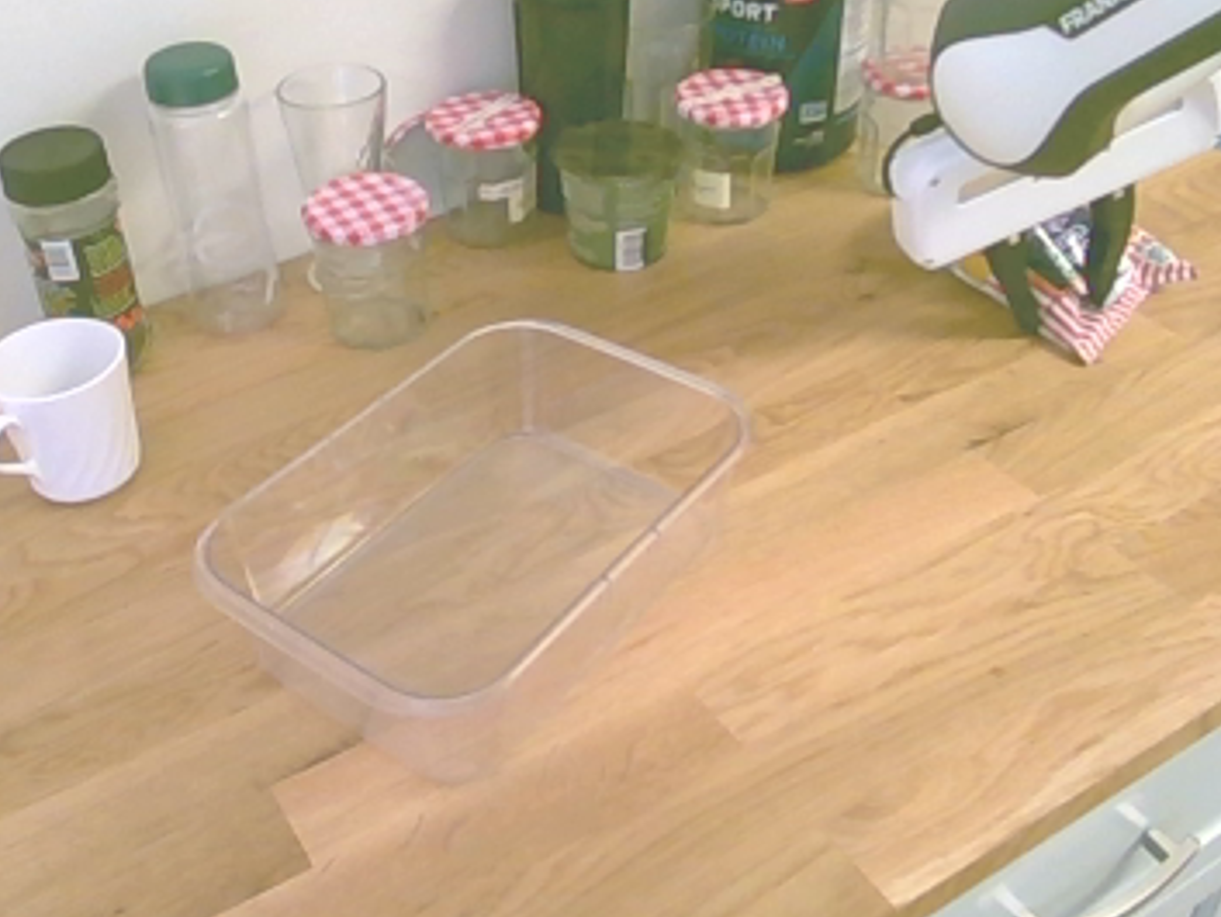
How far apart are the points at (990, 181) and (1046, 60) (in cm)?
21.3
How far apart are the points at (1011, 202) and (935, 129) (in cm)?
7.0
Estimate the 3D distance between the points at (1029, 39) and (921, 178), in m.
0.191
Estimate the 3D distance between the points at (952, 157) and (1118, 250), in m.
0.159
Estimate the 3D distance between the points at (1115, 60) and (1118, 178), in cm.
27.5
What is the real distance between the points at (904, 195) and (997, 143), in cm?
16.5
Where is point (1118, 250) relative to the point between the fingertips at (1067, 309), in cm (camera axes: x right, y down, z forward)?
1.6, -3.4, -3.7
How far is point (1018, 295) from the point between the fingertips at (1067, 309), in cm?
5.6
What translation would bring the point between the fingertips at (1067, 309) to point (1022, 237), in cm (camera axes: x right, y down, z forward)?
-5.4, -3.9, -6.2
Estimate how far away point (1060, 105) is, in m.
0.585
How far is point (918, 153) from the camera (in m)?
0.774
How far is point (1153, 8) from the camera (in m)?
0.524
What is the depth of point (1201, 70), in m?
0.611
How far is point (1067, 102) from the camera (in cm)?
58.2
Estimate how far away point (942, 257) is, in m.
0.807
